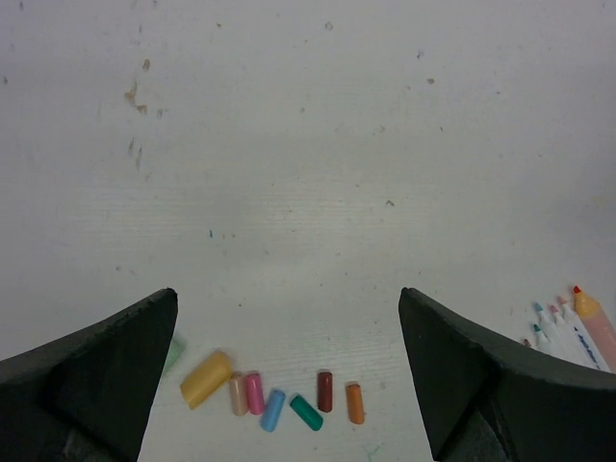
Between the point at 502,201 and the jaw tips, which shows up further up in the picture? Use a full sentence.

In the picture, the point at 502,201 appears further up.

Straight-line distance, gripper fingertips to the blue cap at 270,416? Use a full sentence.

The gap between the jaw tips and the blue cap at 270,416 is about 20.3 cm.

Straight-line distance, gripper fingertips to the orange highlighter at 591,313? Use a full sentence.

The gap between the jaw tips and the orange highlighter at 591,313 is about 35.1 cm.

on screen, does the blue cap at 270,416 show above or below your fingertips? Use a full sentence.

The blue cap at 270,416 appears below the fingertips in the camera image.

